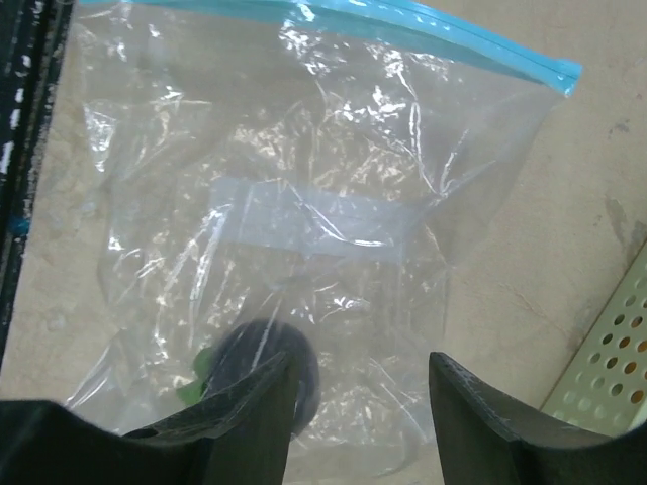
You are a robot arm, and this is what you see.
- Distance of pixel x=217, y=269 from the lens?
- It's about 273 mm away.
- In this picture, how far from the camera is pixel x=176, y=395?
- About 268 mm from the camera.
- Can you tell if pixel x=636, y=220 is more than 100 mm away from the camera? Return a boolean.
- True
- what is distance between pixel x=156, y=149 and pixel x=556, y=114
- The distance is about 266 mm.
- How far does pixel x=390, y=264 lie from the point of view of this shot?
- Somewhere near 279 mm.
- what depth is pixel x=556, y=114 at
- Roughly 292 mm from the viewpoint.
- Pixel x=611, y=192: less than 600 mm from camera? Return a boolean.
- True
